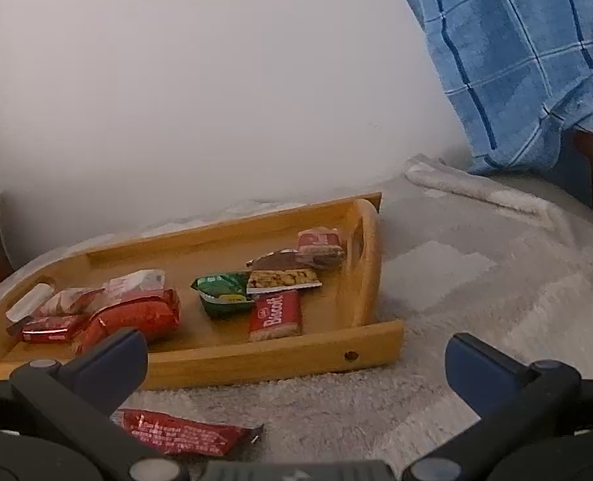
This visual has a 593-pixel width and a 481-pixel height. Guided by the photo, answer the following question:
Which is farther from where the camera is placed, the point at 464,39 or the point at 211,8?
the point at 211,8

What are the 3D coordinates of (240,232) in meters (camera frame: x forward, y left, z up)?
(0.516, 0.060, 0.008)

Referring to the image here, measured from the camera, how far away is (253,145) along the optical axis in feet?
2.44

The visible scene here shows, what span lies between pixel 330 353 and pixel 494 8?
49.6cm

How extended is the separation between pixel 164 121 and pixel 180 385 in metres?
0.55

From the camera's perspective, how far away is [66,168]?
2.614ft

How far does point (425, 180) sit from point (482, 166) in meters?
0.08

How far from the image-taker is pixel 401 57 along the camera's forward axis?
662mm

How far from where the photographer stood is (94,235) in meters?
0.84

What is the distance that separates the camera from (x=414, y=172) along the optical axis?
614mm

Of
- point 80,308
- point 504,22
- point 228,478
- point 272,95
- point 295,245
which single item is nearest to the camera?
point 228,478

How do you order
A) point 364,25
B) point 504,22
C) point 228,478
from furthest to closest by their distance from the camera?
point 364,25 > point 504,22 > point 228,478

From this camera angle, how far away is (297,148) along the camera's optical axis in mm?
738

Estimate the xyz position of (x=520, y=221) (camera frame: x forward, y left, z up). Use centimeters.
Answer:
(40.7, -20.5, 1.5)

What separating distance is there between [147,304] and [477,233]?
0.28m

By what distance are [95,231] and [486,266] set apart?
70.9 centimetres

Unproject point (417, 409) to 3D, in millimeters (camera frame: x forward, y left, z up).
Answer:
(234, -62, -89)

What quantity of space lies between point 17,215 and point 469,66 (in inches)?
33.48

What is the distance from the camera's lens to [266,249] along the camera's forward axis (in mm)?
473

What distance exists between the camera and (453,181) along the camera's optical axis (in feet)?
1.77

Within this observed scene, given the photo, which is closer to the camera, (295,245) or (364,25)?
(295,245)

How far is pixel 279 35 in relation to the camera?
67.4 cm

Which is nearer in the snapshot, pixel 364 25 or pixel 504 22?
pixel 504 22
